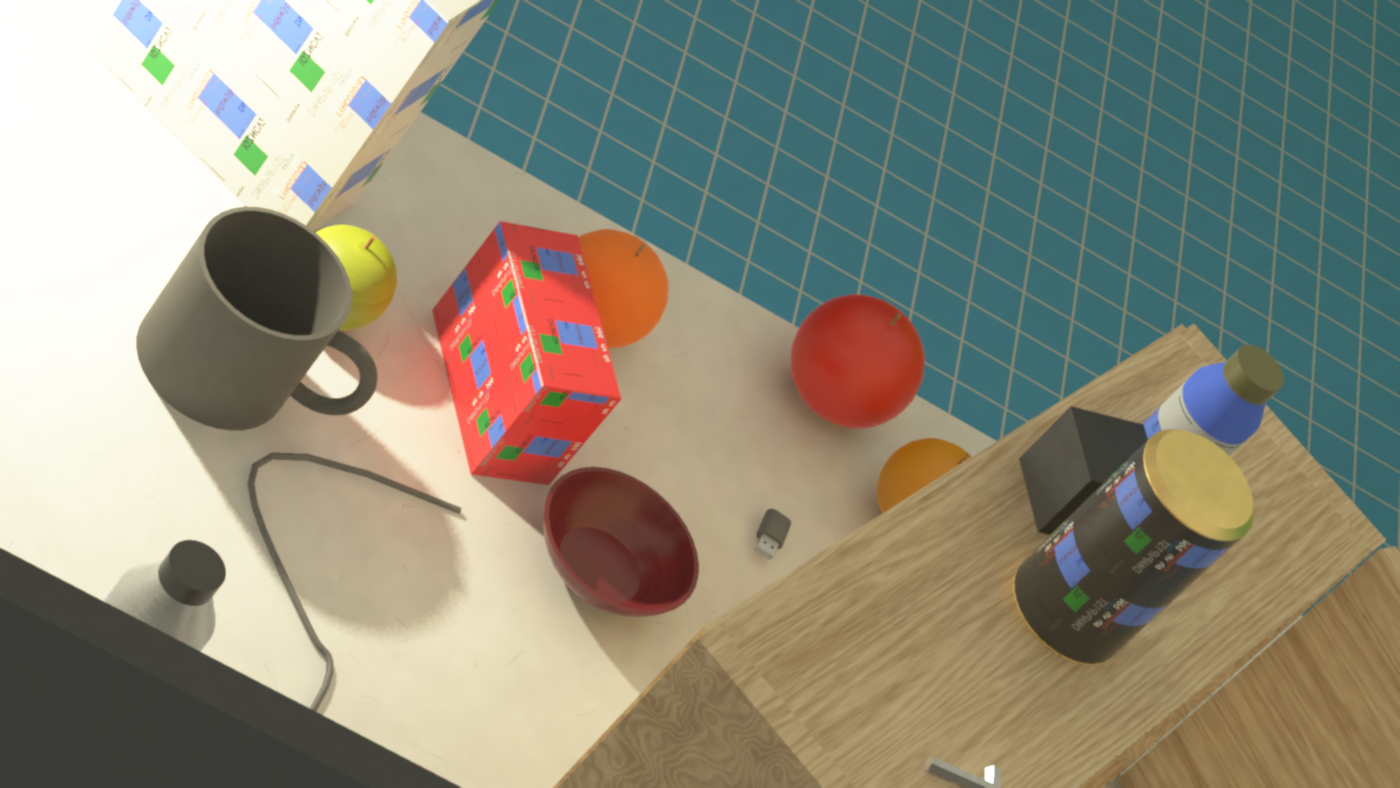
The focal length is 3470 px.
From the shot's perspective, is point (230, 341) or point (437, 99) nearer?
point (230, 341)

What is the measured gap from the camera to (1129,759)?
2095 millimetres

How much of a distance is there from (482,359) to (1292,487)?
466 mm

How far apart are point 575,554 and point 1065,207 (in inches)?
65.76

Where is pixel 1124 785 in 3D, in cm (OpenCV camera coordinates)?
(25.9, 23.8, 211.2)

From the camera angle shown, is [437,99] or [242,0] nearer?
[242,0]

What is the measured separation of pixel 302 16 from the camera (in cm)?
194.2

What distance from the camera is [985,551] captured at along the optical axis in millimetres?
1772

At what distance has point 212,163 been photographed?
2.02m

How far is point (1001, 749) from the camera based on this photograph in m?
1.69

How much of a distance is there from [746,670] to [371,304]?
1.445ft

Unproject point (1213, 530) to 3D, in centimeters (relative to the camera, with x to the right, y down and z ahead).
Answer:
(24.8, 6.6, 167.7)

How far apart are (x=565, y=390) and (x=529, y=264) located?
3.50 inches

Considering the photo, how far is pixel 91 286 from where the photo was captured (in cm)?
192.3

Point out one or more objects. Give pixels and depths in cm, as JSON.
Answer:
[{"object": "plug", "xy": [772, 533], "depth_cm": 207.7}, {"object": "bowl", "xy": [619, 543], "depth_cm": 201.3}]

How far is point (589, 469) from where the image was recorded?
2.00 metres

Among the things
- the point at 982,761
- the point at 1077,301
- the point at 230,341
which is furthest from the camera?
the point at 1077,301

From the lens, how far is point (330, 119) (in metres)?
1.96
